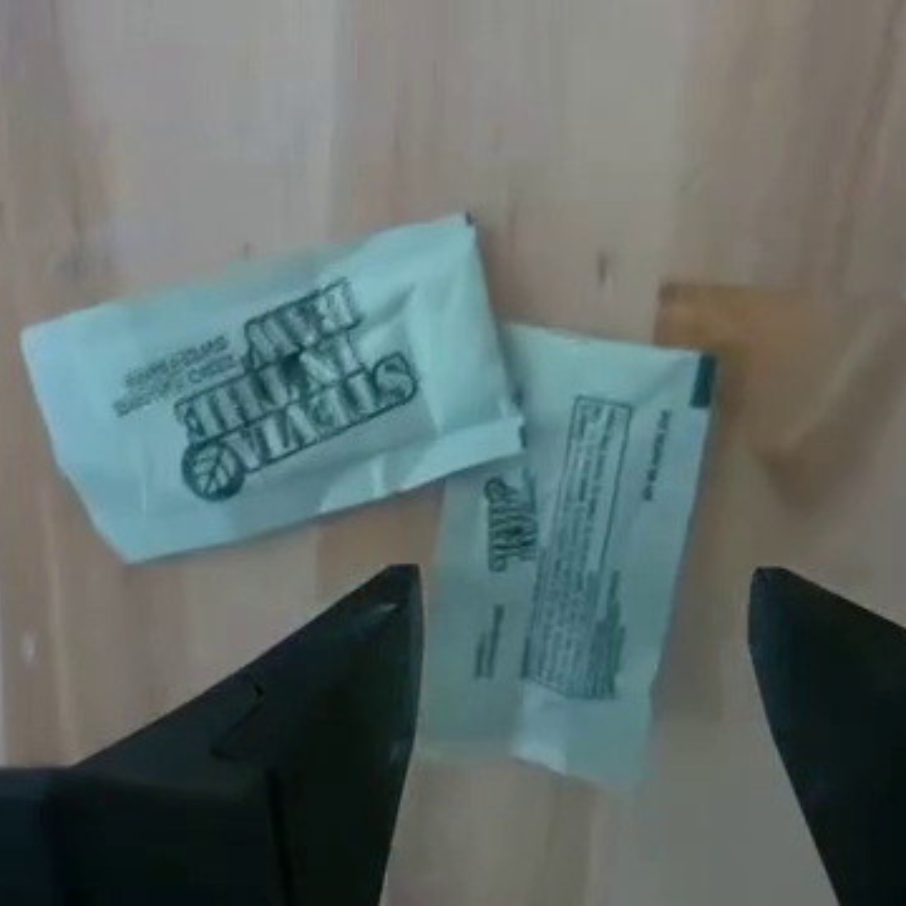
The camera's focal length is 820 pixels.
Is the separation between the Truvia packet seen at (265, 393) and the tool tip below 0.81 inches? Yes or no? No.
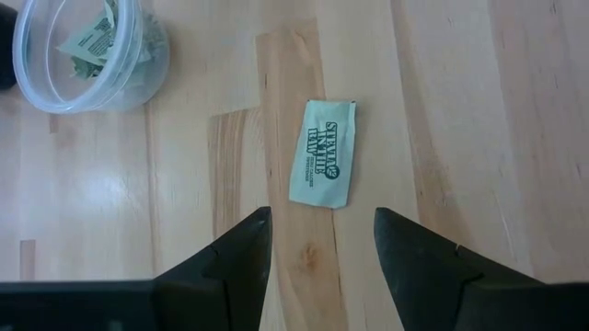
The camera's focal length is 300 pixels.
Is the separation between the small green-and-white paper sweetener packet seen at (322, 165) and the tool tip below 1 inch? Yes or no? No.
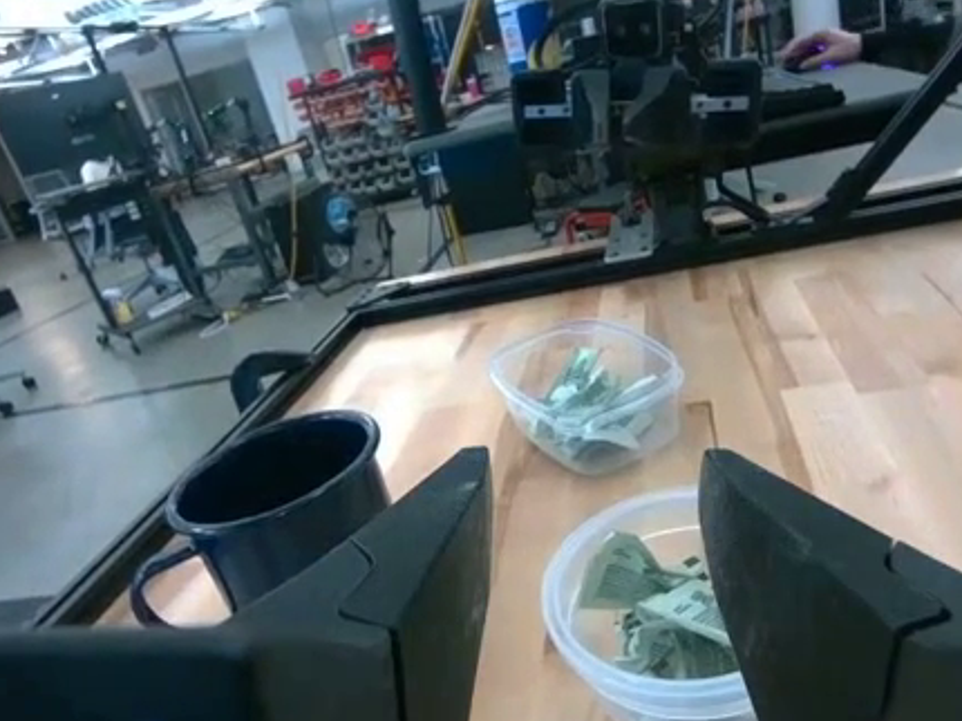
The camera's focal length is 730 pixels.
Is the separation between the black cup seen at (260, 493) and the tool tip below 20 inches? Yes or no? Yes.
